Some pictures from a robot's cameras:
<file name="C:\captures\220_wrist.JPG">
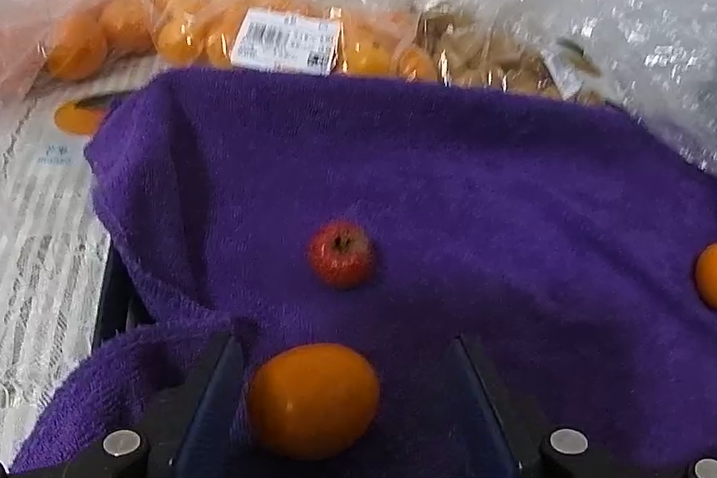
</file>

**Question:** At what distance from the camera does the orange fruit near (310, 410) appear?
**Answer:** 4.7 inches.

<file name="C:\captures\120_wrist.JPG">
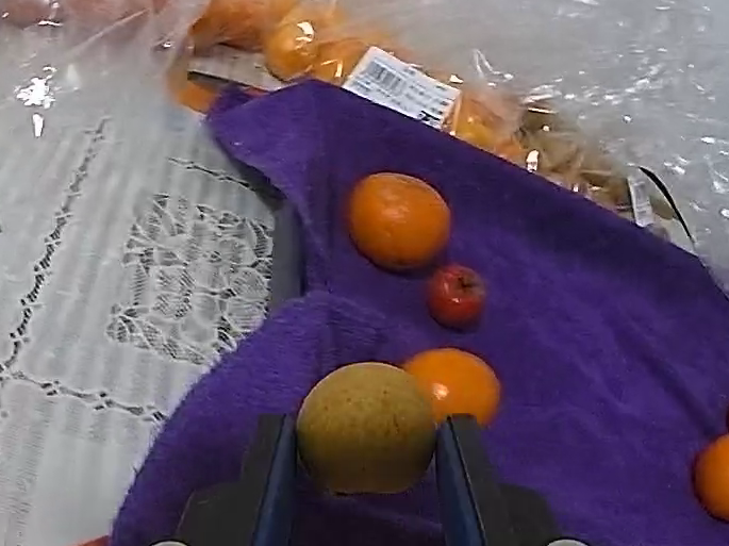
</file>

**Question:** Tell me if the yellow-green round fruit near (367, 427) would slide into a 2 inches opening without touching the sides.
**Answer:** Yes.

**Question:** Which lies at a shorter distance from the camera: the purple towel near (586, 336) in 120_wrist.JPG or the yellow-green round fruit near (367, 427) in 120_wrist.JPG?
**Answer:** The yellow-green round fruit.

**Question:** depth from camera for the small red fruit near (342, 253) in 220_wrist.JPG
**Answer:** 6.7 inches.

